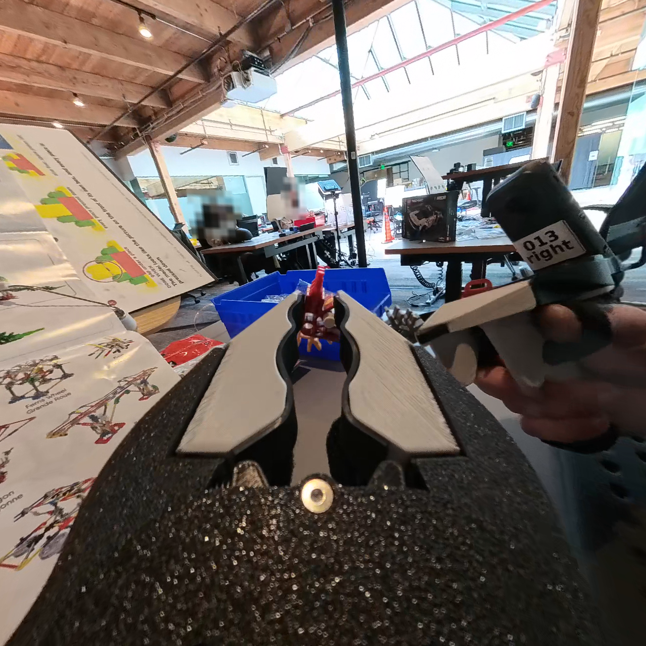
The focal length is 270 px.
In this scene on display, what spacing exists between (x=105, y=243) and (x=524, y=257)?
1.314 ft

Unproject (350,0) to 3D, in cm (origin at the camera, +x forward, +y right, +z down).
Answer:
(313.1, 32.1, -372.2)

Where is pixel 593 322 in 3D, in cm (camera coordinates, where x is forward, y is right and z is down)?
(14.6, 14.5, 0.0)

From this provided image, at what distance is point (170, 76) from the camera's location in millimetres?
4124

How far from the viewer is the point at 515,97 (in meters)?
4.703

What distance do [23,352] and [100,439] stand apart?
87 mm

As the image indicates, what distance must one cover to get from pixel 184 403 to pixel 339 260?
137.57 inches

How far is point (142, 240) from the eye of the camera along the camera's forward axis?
0.304 metres

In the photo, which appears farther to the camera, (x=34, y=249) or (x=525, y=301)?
(x=34, y=249)

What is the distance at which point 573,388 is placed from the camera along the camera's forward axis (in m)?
0.172

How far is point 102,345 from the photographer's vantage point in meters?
0.189

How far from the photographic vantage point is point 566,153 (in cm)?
279.2

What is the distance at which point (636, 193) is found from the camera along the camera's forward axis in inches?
50.06

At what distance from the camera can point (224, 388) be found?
0.079 m

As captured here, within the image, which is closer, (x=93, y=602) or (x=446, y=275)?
(x=93, y=602)

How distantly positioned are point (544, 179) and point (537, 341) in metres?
0.125

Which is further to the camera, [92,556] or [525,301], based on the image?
[525,301]

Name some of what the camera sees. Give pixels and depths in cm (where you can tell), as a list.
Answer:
- instruction sheet [69,384]: 16.2 cm
- grey connector [402,319]: 15.2 cm
- blue bin [349,290]
